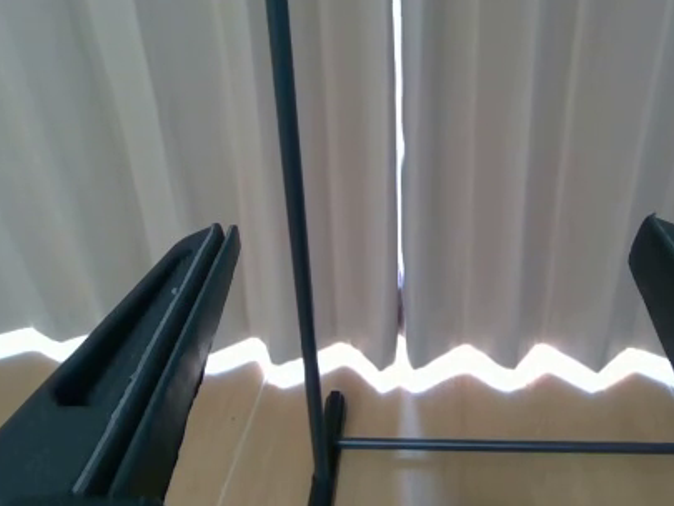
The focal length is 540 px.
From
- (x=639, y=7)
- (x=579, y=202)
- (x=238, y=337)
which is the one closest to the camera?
(x=639, y=7)

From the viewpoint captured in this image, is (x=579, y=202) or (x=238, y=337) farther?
(x=238, y=337)

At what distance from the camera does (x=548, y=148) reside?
830mm

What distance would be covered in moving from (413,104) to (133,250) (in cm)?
61.9

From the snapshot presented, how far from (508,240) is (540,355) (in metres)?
0.29

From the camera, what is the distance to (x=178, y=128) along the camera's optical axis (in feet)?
3.01

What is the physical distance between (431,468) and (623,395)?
40.6 cm

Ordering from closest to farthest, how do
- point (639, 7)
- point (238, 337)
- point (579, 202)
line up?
point (639, 7), point (579, 202), point (238, 337)

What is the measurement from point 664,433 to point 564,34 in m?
0.70

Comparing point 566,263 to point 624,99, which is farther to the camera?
point 566,263

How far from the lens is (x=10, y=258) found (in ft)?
3.73

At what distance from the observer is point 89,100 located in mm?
945

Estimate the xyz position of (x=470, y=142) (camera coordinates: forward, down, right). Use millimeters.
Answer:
(865, -179, 214)

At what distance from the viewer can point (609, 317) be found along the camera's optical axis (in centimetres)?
95.5

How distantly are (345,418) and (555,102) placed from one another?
0.66m

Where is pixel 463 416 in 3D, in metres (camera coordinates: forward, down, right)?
(0.992, 0.303, 0.235)

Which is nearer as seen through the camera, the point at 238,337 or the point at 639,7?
the point at 639,7

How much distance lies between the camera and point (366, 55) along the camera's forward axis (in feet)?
2.61

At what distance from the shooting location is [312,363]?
0.75 meters

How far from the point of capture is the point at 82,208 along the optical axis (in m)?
1.04

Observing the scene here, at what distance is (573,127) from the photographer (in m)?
0.83

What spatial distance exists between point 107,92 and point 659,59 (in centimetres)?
85.0

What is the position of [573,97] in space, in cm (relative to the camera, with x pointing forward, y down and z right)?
(80.5, -23.9, 36.0)
